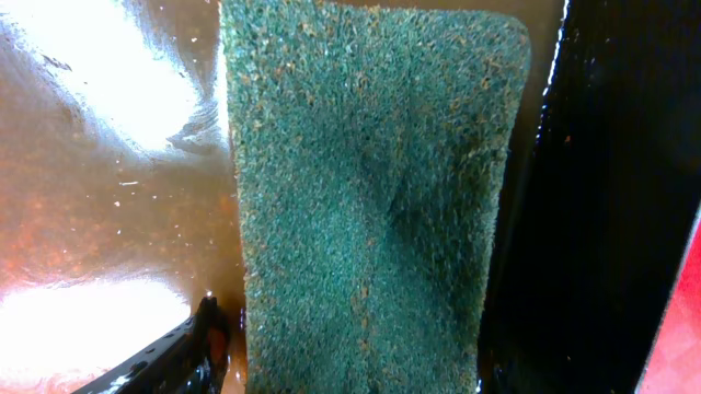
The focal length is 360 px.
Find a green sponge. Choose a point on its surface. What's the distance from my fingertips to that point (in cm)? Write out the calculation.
Where the fingertips would meet: pixel (347, 323), depth ≈ 9.5 cm
Green sponge: pixel (372, 197), depth ≈ 9.6 cm
Forward = object depth − fingertip depth = 9.6 − 9.5 = 0.1 cm
Right of the fingertips ≈ 0.7 cm
Down from the fingertips ≈ -3.4 cm
Distance = √(forward² + right² + down²) = √(0.1² + 0.7² + (-3.4)²) = 3.5 cm
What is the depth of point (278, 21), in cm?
8.5
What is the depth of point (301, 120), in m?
0.090
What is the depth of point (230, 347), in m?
0.098
